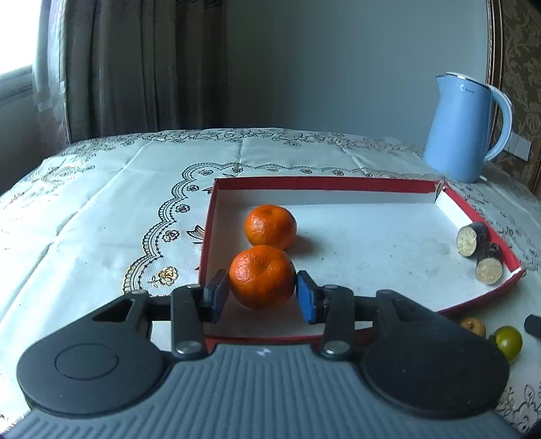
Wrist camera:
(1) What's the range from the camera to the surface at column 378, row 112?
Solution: About 100.3 centimeters.
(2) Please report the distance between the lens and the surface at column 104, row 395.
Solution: About 3.6 centimeters.
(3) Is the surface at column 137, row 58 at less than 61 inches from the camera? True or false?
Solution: True.
